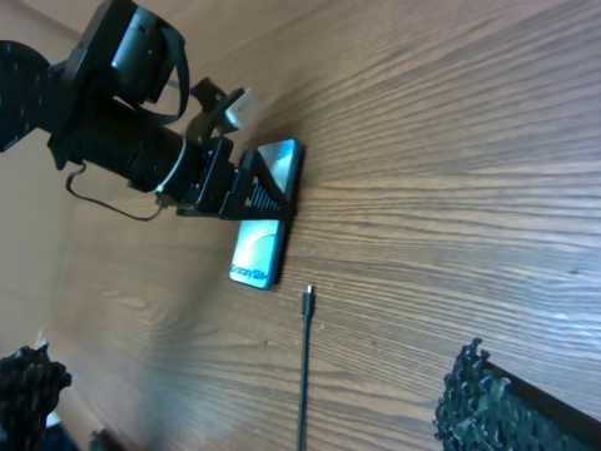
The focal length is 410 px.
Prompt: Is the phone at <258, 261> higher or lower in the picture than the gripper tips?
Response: higher

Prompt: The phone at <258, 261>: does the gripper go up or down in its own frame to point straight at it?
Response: down

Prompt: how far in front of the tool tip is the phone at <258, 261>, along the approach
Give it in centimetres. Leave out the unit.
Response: 28.4

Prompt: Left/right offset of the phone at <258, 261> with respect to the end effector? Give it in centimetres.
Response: right by 0.2

